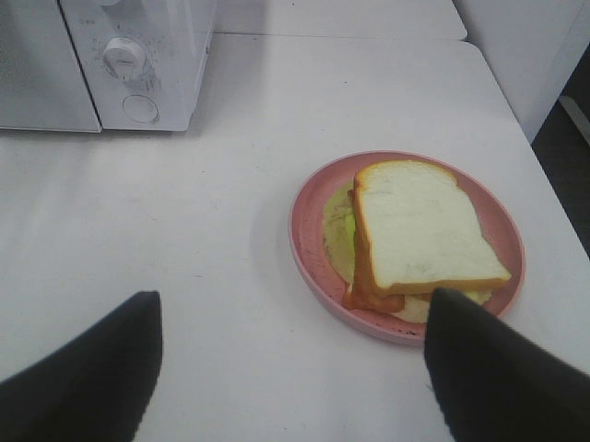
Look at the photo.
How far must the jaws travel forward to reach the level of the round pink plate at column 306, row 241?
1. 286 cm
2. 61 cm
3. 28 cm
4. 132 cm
3
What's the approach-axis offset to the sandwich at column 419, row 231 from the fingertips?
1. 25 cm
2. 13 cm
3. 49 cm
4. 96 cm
1
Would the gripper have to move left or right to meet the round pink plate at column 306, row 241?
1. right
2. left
1
